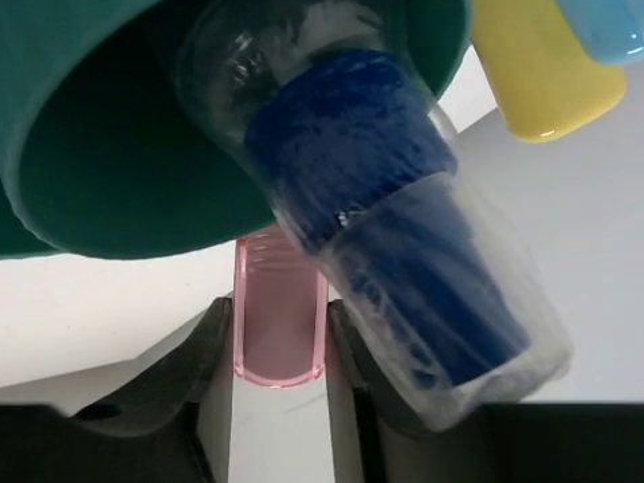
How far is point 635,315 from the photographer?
46.9cm

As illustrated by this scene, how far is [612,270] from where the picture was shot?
476mm

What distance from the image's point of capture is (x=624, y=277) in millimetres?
472

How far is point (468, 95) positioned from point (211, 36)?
37.6 centimetres

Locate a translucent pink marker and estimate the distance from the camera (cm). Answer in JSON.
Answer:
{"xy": [279, 324], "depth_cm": 12.9}

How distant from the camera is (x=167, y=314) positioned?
1.878ft

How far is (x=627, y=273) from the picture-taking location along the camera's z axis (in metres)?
0.471

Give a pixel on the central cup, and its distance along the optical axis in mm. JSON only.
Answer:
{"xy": [120, 98], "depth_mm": 84}

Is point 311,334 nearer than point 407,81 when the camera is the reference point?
No

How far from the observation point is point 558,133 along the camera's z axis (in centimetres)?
10.5

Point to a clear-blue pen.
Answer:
[388,205]

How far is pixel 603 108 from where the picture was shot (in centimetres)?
10.1

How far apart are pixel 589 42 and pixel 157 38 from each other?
6.9 centimetres

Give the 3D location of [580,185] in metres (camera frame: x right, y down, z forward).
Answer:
(0.231, -0.050, 0.484)

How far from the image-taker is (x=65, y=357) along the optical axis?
1.749ft

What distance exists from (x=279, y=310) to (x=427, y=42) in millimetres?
76

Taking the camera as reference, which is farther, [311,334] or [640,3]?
[311,334]

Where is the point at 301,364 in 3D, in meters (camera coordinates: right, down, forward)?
(-0.005, 0.030, 0.130)

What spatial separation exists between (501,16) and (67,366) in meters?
0.596
